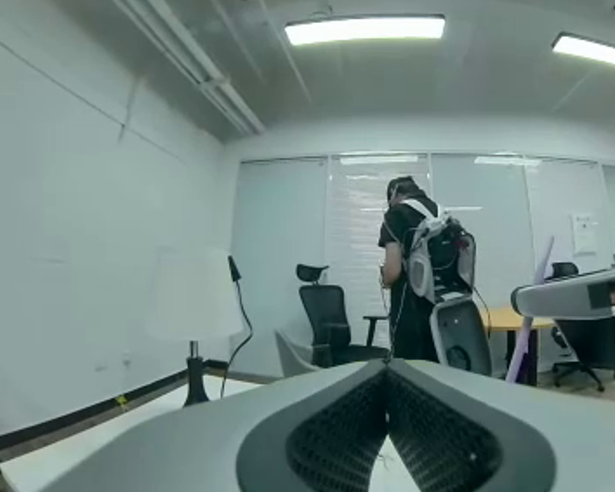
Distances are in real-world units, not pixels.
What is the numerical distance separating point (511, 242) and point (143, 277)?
3516 millimetres

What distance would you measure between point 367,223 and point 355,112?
1.383 metres

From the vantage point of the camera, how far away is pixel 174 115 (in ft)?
8.286

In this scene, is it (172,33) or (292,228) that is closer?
(172,33)

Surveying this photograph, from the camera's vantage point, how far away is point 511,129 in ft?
7.374

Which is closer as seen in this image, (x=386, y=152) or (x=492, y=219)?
(x=492, y=219)

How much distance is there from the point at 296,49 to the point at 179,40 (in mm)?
1459

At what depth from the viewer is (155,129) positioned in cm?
231.1

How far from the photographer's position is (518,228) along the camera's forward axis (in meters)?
2.139

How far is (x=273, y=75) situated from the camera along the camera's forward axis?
3216 mm

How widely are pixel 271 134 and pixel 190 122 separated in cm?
96.0

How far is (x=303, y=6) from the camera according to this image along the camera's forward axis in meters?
2.046

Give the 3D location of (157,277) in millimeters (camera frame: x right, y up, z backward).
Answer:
(-295, -61, -509)

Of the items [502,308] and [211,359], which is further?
[211,359]

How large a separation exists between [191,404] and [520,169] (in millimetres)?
3272

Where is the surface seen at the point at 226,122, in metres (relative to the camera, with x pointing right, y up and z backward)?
(-1.137, 1.616, -3.387)

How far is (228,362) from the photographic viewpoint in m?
2.990

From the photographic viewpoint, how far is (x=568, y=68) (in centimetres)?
176.9

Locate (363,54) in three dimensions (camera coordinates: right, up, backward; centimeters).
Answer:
(56.5, 232.7, -268.9)

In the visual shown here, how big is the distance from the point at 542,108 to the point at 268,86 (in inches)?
139.50

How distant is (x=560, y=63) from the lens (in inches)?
69.87
